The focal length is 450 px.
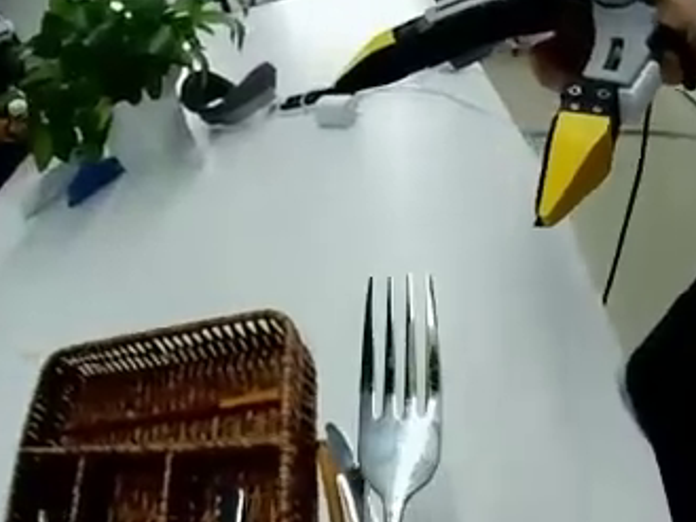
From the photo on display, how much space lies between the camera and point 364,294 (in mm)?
369

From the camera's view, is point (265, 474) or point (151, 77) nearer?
point (265, 474)

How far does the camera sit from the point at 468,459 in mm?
254

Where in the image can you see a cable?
(328, 108)

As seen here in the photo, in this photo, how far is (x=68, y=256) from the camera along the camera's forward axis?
54.1cm

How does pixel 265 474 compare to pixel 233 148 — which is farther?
pixel 233 148

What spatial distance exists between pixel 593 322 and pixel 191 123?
27.33 inches

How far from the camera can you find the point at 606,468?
226 mm

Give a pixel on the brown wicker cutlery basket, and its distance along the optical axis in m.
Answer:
(151, 400), 0.330 m

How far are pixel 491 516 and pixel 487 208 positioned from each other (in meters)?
0.283

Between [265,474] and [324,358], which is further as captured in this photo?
[324,358]

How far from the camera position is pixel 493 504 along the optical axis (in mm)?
230

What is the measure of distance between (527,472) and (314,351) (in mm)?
181

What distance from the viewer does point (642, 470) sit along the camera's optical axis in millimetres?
217

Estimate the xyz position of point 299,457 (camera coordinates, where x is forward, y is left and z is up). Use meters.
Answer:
(0.244, 0.031, -0.114)

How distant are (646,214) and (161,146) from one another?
57.87 inches

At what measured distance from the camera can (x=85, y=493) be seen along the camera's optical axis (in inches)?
9.73

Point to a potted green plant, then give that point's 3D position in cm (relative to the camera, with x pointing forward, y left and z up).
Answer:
(127, 51), at (48.9, 28.9, 28.2)

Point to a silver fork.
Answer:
[400,451]

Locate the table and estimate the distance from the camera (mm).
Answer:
(474, 115), 551 mm

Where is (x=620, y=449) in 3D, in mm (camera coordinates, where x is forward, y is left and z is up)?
(231, -176, -117)

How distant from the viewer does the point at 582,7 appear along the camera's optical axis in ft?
0.603
